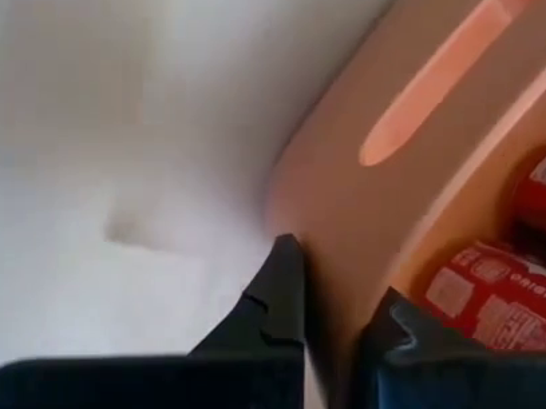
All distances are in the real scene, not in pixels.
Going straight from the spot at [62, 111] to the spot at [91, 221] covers 3.9 cm.
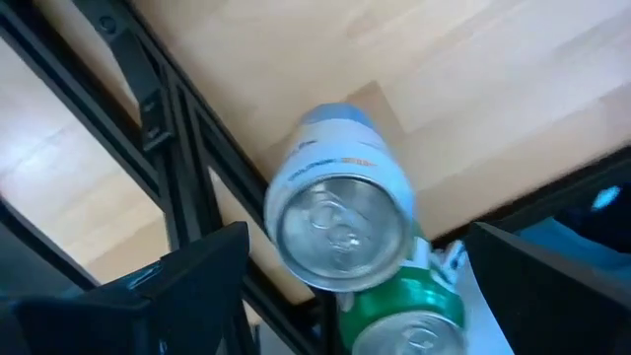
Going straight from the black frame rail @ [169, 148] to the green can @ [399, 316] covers 15.2 cm.
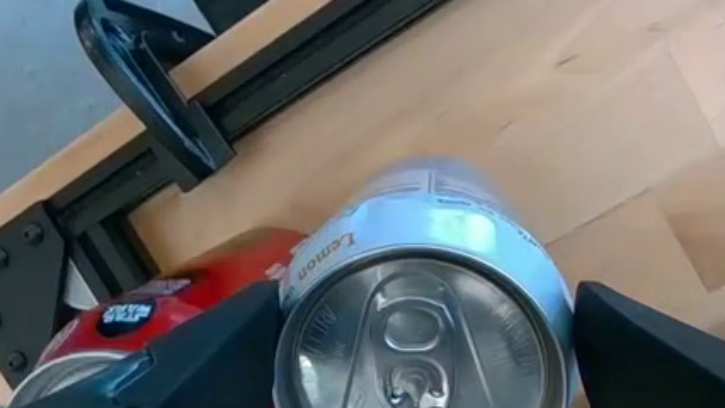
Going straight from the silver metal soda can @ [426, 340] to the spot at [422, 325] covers 0.3 cm.
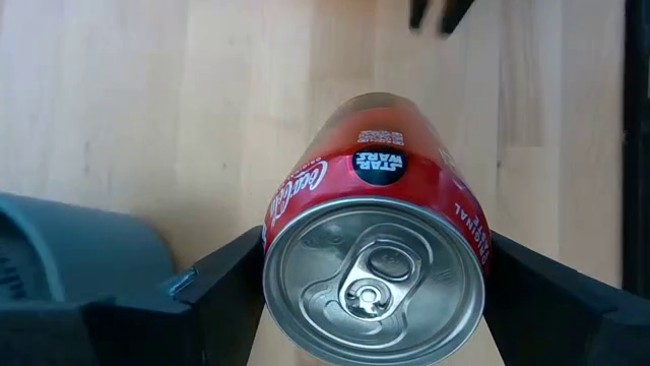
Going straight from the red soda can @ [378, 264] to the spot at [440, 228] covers 1.8 cm.
